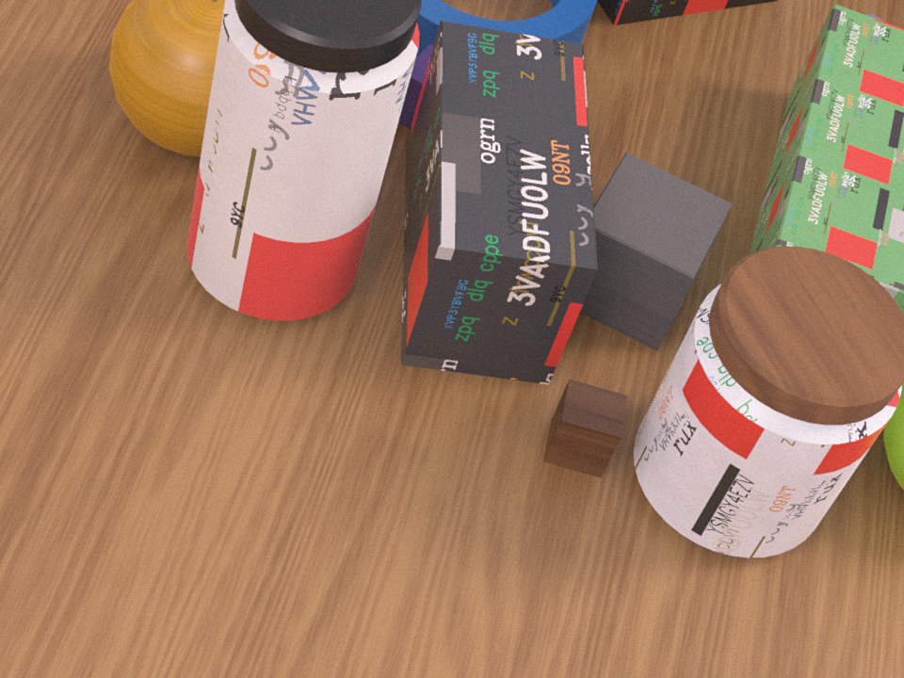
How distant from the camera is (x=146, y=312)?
2.342 ft

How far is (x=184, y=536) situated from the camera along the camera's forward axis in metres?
0.655

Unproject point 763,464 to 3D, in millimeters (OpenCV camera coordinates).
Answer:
(110, 44, 650)

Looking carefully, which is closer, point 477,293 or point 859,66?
point 477,293

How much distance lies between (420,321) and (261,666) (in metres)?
0.149

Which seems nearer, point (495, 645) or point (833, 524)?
point (495, 645)

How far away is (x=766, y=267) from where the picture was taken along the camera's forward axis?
2.155ft

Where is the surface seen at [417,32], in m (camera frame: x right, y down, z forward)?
(-0.012, -0.108, 0.650)

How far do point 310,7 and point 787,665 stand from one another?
294 mm

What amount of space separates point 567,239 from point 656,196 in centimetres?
7.5

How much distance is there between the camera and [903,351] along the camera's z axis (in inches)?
25.42

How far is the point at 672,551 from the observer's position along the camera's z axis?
69.7 centimetres

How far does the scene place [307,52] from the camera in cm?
61.2

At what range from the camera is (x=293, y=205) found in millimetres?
666

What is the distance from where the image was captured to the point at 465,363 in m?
0.723

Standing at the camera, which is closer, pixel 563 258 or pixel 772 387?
pixel 772 387

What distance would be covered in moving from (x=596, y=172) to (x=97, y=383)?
251mm
